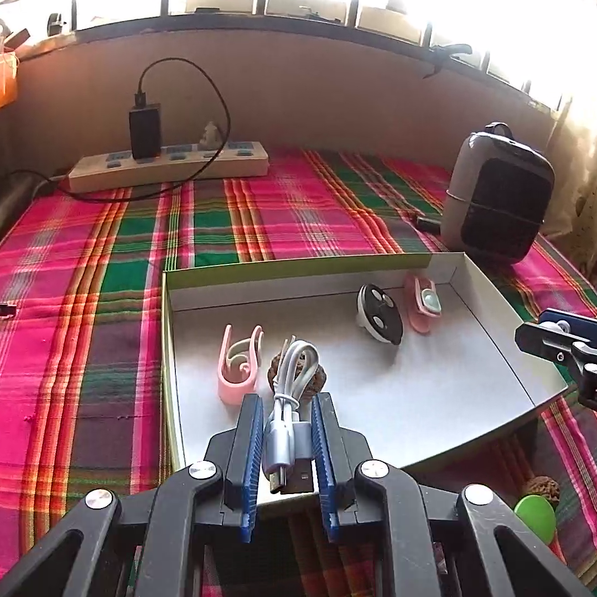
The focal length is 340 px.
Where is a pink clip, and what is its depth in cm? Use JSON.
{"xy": [237, 362], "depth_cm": 18.6}
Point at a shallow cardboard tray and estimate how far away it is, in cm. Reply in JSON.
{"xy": [428, 396], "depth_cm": 20.1}
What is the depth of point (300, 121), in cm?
47.7
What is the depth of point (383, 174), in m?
0.477
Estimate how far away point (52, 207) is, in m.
0.329
